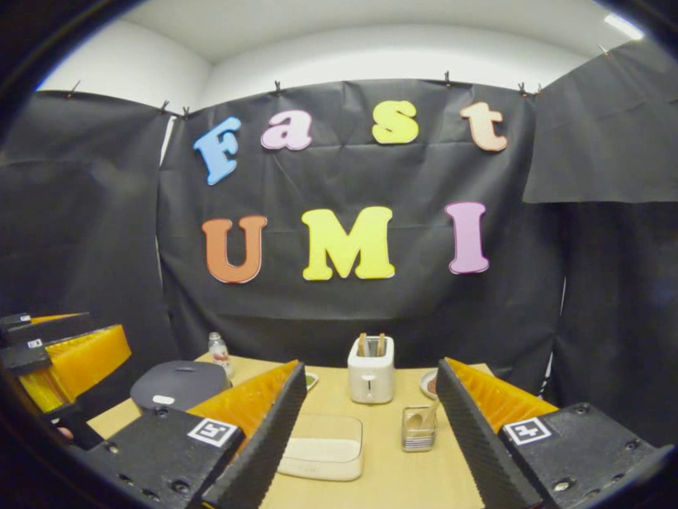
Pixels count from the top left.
Operator: what depth is the point at 237,237 at
Measure in mm. A rough figure will do.
Robot: 1074 mm.
Operator: Going by depth from the camera, is the point at 270,392 the nearer one relative to the point at 538,261? (Y/N)
Robot: Y.
Operator: Along the viewing direction, how far away is the point at 389,275? Measure in mm. A rough figure will do.
Robot: 1015 mm.
Operator: For this image, is the point at 187,344 less than 2000 mm away from the camera? (Y/N)
Robot: Y.
Operator: Depth estimate for the point at 436,199, please. Measure in mm. A rough figure will do.
Robot: 1004 mm.
Operator: From the camera's point of view, is the point at 465,165 more than 2000 mm away? (Y/N)
Robot: N.
